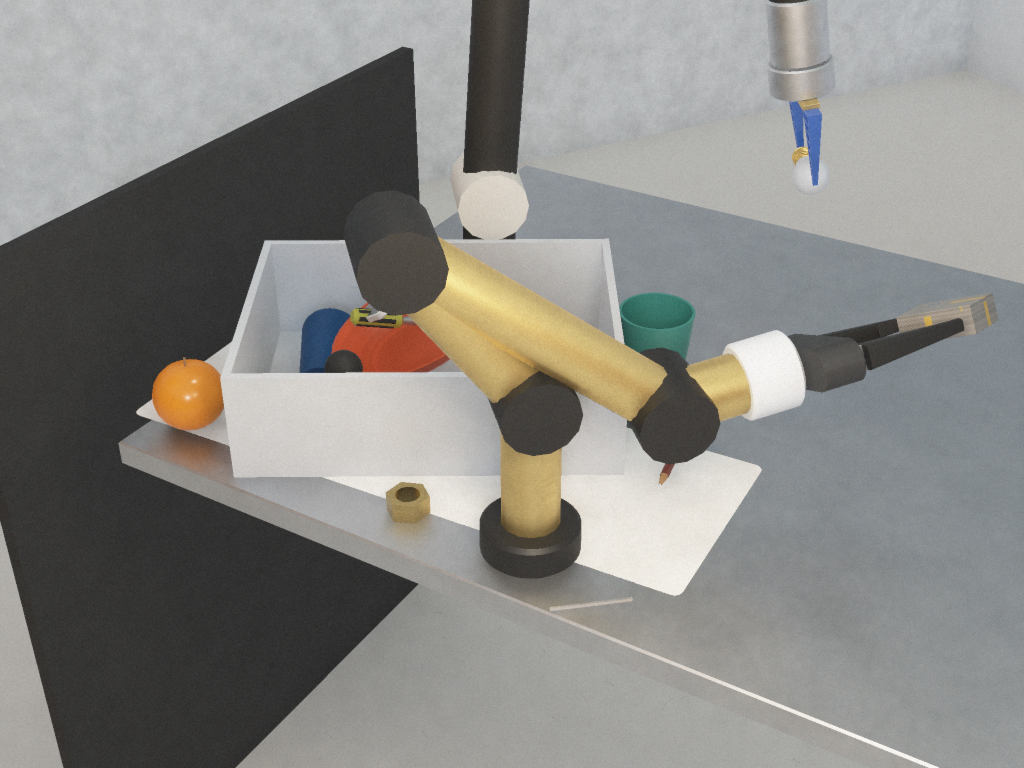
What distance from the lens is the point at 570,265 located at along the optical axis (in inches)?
63.30

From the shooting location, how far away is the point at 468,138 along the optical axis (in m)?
1.616

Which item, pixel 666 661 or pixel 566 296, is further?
pixel 566 296

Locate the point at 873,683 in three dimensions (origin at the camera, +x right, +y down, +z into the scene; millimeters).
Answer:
(305, 252, 1159)

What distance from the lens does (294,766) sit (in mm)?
2232

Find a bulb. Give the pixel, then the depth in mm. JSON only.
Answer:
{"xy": [805, 173], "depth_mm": 1682}

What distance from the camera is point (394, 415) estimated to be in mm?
1369

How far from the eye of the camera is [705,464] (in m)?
1.425

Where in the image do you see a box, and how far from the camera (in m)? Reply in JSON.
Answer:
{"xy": [945, 311], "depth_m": 1.251}

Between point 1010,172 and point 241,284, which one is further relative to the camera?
point 1010,172

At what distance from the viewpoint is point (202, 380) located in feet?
4.742

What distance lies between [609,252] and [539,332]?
44.9 centimetres

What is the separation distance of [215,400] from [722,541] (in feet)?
1.801

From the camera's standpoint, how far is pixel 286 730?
2.298 m

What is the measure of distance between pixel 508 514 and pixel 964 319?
449mm

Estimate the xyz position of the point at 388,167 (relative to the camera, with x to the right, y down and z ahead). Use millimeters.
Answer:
(-192, -336, 2132)

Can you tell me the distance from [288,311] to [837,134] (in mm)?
3219

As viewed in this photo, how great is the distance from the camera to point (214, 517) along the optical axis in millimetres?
1994

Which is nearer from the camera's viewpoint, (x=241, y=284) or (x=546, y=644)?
(x=241, y=284)
